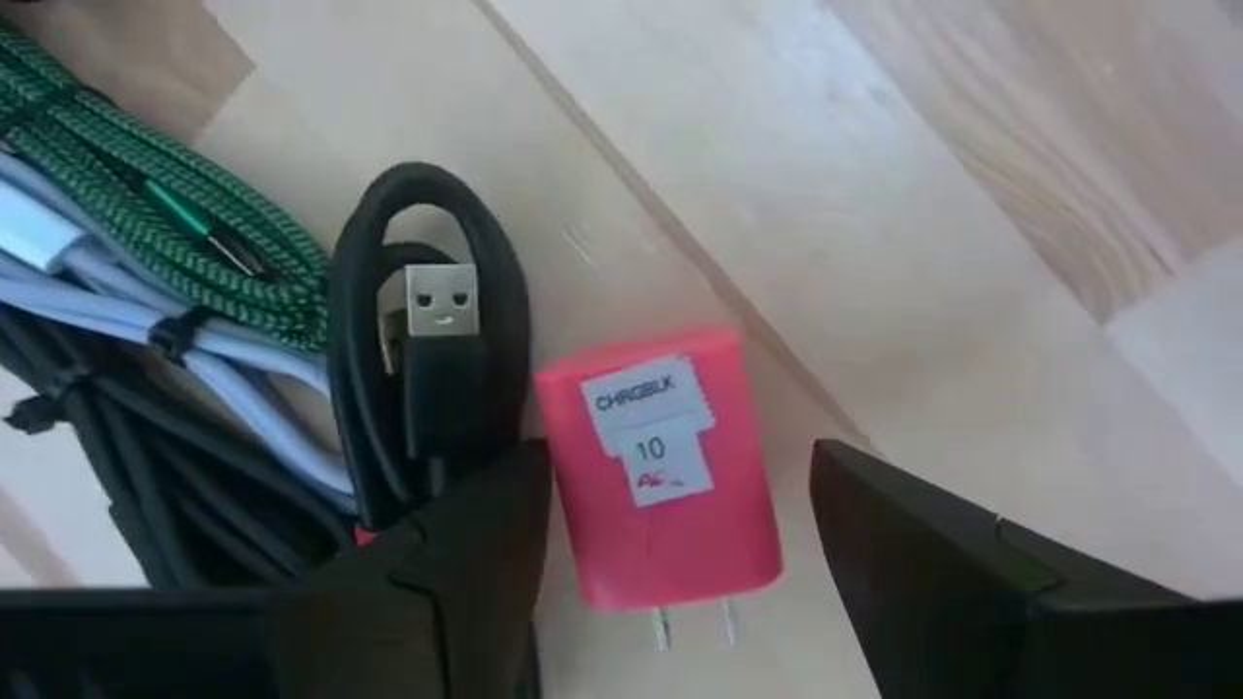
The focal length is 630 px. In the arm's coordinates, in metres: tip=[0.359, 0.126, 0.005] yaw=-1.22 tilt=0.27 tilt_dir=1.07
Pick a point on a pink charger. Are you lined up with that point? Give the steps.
Pink charger: at (657, 472)
Where the gripper would land: (684, 461)
Error right in the picture ≈ -0.003 m
Error up in the picture ≈ 0.004 m
Picture right, in the arm's axes = (cos(yaw), sin(yaw)) = (cos(-1.22), sin(-1.22)) = (0.344, -0.939)
Picture up, in the arm's axes = (-sin(yaw), cos(yaw)) = (0.939, 0.344)
Move = error right × picture right + error up × picture up = -0.003 × (0.344, -0.939) + 0.004 × (0.939, 0.344) = (0.003, 0.004) m
New position = tip + move = (0.359, 0.126) + (0.003, 0.004) = (0.362, 0.130) m
Distance to move = √(0.003² + 0.004²) = 0.005 m
Lined up (within 0.02 m)? 0.005 < 0.02, so yes
